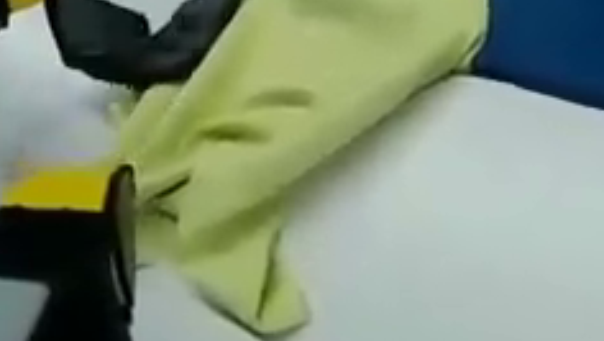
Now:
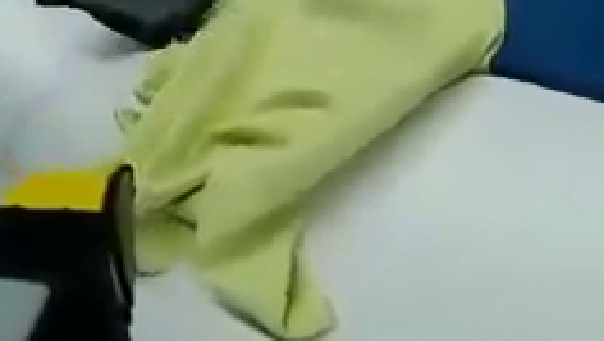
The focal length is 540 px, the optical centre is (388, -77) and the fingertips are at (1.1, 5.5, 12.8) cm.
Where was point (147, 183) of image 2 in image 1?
[139, 179]
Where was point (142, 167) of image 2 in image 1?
[138, 165]
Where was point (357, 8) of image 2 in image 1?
[345, 9]
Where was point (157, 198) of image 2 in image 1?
[144, 192]
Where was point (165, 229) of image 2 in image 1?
[150, 223]
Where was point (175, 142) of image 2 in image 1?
[164, 137]
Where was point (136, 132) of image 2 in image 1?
[128, 126]
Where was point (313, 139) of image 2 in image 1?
[294, 136]
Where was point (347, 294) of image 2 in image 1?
[322, 288]
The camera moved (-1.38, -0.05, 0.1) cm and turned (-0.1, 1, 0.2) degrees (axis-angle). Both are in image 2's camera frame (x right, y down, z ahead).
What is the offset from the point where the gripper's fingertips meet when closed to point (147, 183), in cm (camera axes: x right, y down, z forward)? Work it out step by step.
In image 1: (139, 179)
Lens distortion: too large to triangulate
Estimated depth: about 27.0 cm
Right of the camera: about -14.3 cm
Down from the camera: about 15.4 cm
Offset = (right, down, depth) - fingertips = (-14.3, 15.4, 27.0) - (1.1, 5.5, 12.8) = (-15.4, 9.9, 14.2) cm
Between the fingers? no
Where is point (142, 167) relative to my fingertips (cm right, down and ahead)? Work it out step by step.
In image 1: (138, 165)
Lens distortion: too large to triangulate
Estimated depth: about 28.2 cm
Right of the camera: about -15.1 cm
Down from the camera: about 15.0 cm
Offset = (right, down, depth) - fingertips = (-15.1, 15.0, 28.2) - (1.1, 5.5, 12.8) = (-16.2, 9.5, 15.4) cm
Between the fingers? no
